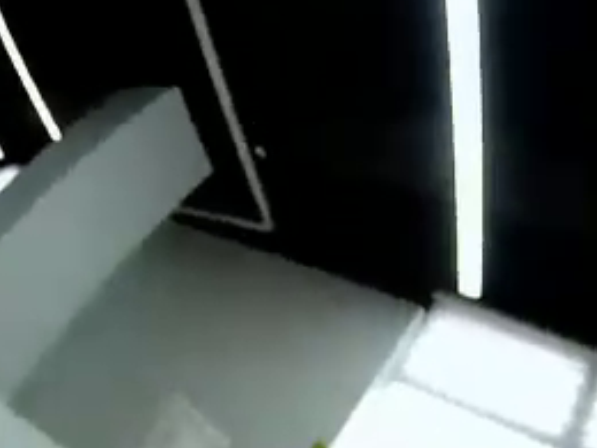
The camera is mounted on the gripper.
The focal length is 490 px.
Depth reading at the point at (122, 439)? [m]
2.61 meters.
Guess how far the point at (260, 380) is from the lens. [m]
2.75 meters.
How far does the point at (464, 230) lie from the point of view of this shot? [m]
2.27 meters.
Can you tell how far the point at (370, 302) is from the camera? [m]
3.02 meters.
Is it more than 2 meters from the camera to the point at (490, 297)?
Yes.
